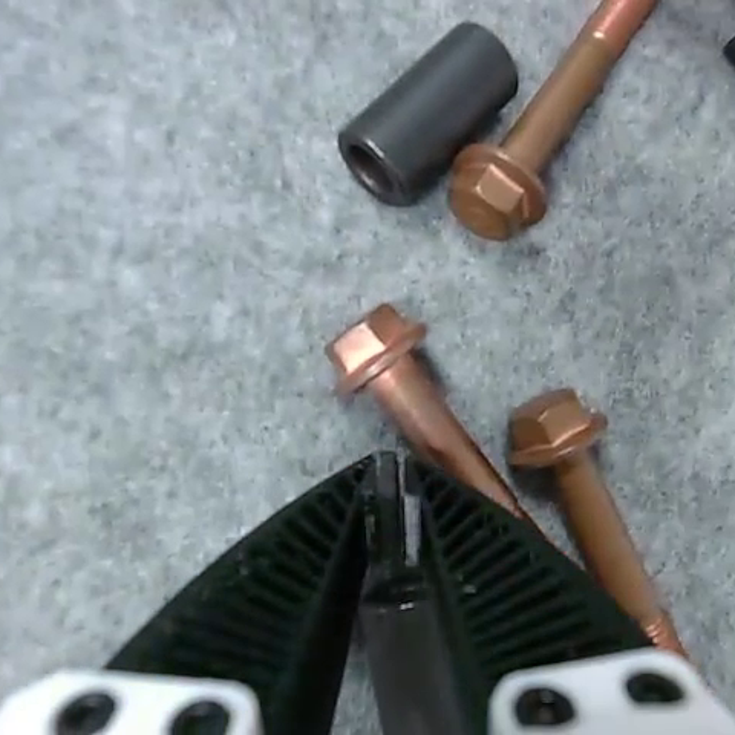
Quick one: depth of the loose copper bolt located at (398, 382)? -> The camera is separated from the loose copper bolt located at (398, 382) by 0.12 meters.
Please report the distance between the lens and the grey carpeted table located at (140, 307). -> The grey carpeted table located at (140, 307) is at a depth of 0.12 meters.
How long is the loose black sleeve located at (427, 109) at its longest point? -> At its longest, the loose black sleeve located at (427, 109) measures roughly 0.04 meters.
